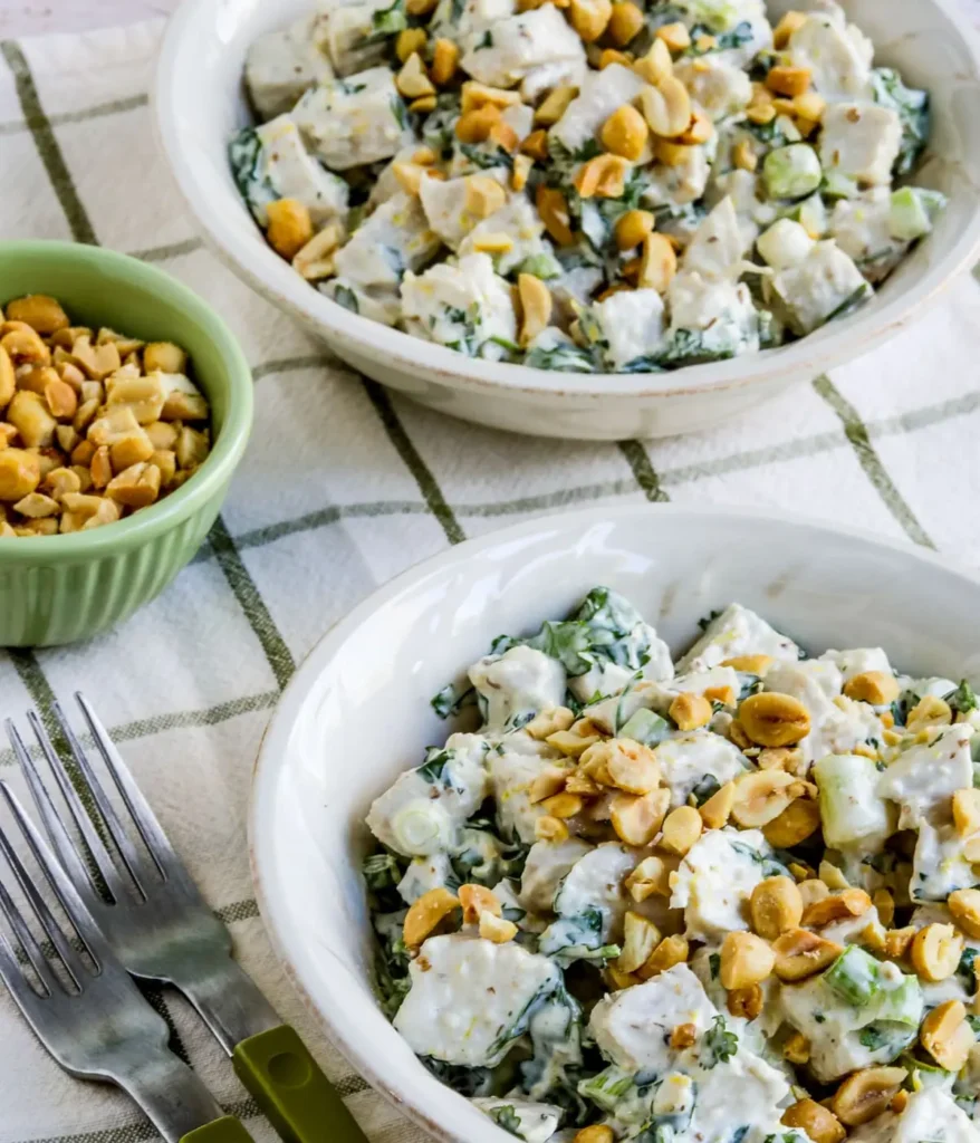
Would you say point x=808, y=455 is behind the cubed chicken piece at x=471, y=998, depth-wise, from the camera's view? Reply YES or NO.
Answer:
YES
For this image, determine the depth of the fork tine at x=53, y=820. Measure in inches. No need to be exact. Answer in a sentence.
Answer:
The depth of the fork tine at x=53, y=820 is 22 in.
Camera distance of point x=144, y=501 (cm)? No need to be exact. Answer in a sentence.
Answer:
Point x=144, y=501 appears at a camera distance of 60 cm.
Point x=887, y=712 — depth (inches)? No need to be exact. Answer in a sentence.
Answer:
The range from the camera to point x=887, y=712 is 22 in.
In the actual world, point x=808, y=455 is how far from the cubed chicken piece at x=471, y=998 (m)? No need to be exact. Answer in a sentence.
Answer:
The straight-line distance between point x=808, y=455 and the cubed chicken piece at x=471, y=998 is 0.25 m.
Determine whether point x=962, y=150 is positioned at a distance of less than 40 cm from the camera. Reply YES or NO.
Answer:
NO
